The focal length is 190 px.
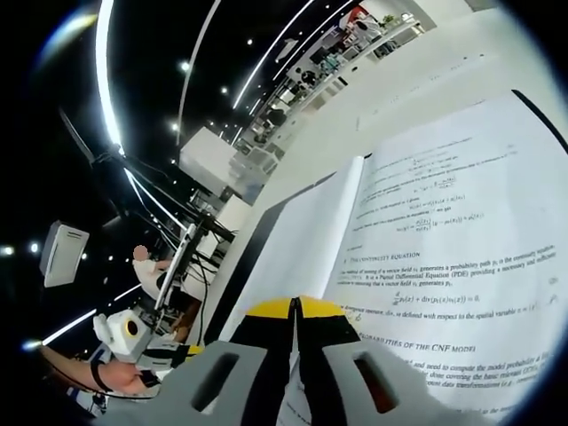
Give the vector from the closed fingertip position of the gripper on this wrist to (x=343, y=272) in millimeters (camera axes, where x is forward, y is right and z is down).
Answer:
(10, 36, -20)

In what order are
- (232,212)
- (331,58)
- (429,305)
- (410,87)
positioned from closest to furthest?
(429,305), (410,87), (232,212), (331,58)

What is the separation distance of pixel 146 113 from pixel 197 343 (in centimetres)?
369.6

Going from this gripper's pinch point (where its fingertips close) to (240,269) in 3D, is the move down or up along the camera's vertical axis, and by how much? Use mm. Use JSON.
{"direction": "down", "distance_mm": 48}

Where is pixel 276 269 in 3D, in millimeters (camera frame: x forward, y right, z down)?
(240, -19, 69)

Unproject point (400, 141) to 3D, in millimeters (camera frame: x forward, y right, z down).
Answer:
(160, 114, -79)

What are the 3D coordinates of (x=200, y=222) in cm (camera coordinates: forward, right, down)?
(49.8, -26.3, 1.5)

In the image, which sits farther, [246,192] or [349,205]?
[246,192]

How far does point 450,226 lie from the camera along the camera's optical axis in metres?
0.080

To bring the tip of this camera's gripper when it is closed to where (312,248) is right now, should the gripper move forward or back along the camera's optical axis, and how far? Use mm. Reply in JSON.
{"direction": "forward", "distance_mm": 70}

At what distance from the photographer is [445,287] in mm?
65

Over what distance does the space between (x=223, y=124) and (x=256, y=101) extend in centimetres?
110.6

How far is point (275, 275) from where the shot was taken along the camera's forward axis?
23.3 centimetres

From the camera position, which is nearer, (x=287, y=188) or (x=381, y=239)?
(x=381, y=239)

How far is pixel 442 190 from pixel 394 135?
133 mm

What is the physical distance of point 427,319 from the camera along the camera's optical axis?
0.209 ft

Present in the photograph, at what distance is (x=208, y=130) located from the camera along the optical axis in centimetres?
420.4

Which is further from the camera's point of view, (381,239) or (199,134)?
(199,134)

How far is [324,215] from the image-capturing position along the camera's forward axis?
0.711ft

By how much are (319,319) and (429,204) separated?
0.100 meters

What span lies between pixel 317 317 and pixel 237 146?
4.972 meters

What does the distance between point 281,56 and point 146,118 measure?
12.523ft

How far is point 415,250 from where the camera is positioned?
0.308 ft

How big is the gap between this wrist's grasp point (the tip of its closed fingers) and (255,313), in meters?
0.049

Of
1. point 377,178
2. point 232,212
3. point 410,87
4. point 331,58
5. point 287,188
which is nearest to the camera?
point 377,178

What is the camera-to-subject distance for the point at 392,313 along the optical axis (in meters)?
0.083

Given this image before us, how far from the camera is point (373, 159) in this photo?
0.188 metres
